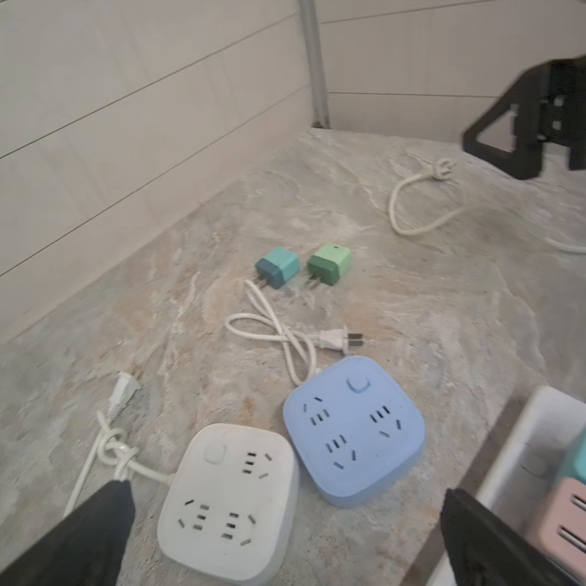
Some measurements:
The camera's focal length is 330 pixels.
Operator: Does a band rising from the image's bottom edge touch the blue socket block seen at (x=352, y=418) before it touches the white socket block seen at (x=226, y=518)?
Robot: no
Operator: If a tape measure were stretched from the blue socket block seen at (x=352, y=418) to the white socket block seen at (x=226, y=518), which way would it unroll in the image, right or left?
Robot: left
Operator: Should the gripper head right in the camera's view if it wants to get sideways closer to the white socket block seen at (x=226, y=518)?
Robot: no
